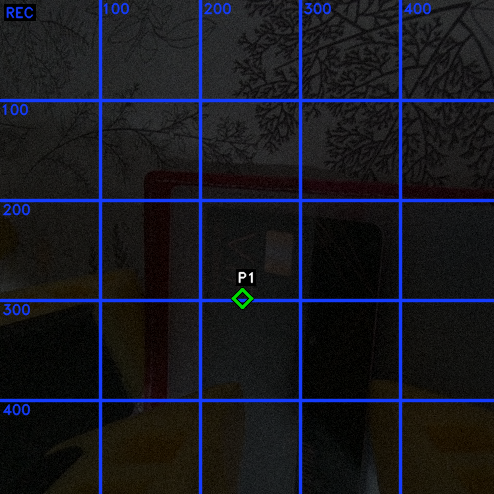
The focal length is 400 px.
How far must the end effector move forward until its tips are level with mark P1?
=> Approx. 3 cm.
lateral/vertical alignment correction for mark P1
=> Left: 2 cm, up: 1 cm.
